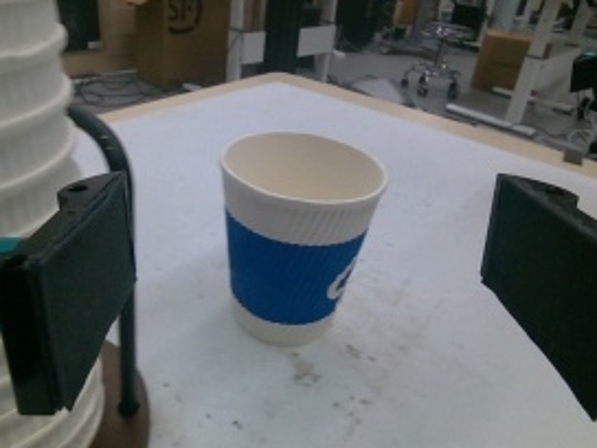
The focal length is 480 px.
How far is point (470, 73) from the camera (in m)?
3.624
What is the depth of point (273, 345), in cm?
24.7
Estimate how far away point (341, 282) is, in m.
0.235
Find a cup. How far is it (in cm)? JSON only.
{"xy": [299, 231], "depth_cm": 20.3}
